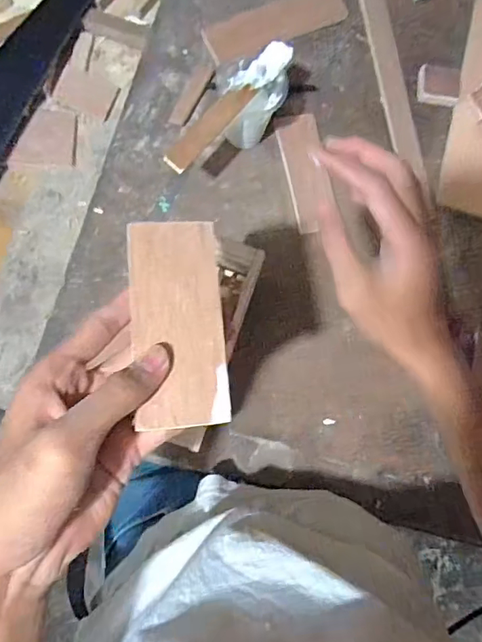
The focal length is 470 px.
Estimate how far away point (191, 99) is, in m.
0.567
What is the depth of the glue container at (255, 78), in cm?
52.4
